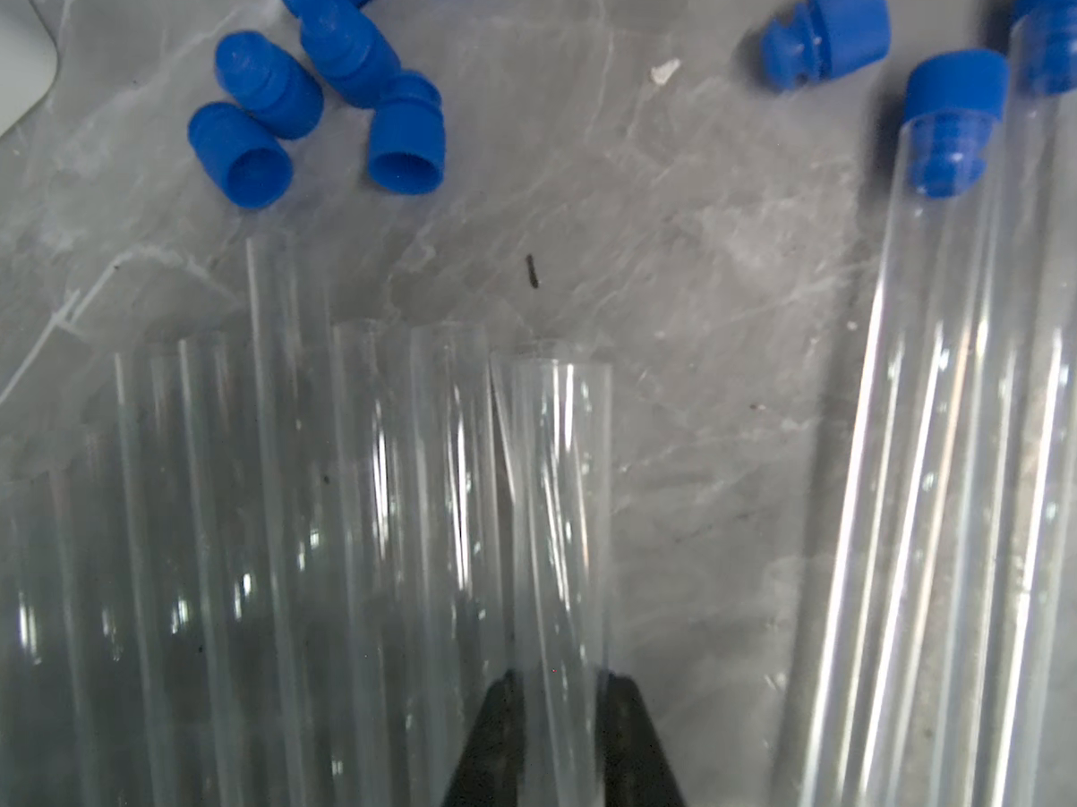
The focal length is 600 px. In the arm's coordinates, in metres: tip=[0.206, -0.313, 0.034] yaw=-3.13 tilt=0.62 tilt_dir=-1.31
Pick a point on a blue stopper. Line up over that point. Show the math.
Blue stopper: at (956, 97)
Going straight down, the gripper lands at: (576, 708)
Error right in the image ~ 0.064 m
Error up in the image ~ 0.094 m
Image right, in the arm's axes = (cos(yaw), sin(yaw)) = (cos(-3.13), sin(-3.13)) = (-1.000, -0.012)
Image up, in the arm's axes = (-sin(yaw), cos(yaw)) = (0.012, -1.000)
Move = error right * image right + error up * image up = 0.064 * (-1.000, -0.012) + 0.094 * (0.012, -1.000) = (-0.063, -0.095) m
Goal = tip + move = (0.206, -0.313) + (-0.063, -0.095) = (0.143, -0.408) m
Length of the move = sqrt((-0.063)**2 + (-0.095)**2) = 0.114 m
Lined up before the move (within 0.02 m)? 0.114 >= 0.02, so no
